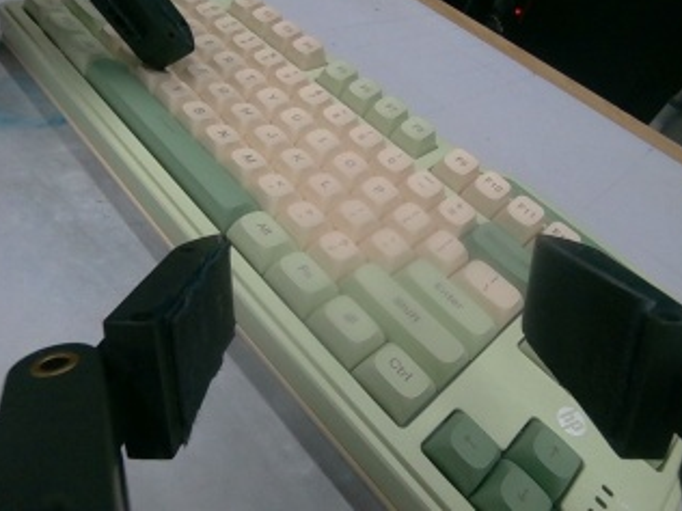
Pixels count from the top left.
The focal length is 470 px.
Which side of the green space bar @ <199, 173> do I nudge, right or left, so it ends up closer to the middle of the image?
Left

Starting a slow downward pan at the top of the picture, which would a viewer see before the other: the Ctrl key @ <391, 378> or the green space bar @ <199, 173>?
The green space bar

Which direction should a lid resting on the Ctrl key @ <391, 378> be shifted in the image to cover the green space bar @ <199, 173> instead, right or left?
Left

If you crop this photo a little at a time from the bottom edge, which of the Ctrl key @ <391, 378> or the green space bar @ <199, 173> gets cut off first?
The Ctrl key

